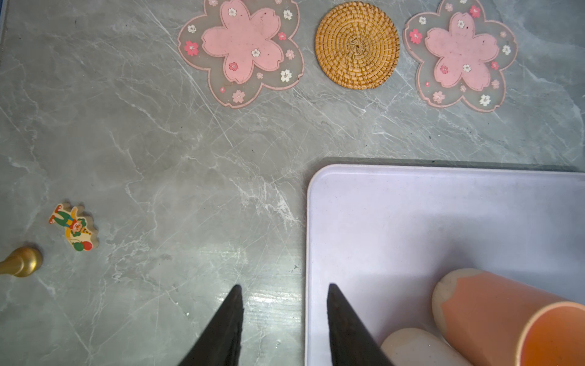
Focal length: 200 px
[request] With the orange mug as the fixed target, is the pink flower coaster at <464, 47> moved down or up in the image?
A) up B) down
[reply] B
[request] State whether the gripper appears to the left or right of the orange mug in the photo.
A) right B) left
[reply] B
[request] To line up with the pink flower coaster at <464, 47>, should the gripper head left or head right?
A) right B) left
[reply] A
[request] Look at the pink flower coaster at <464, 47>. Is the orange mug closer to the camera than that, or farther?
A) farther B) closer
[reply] B
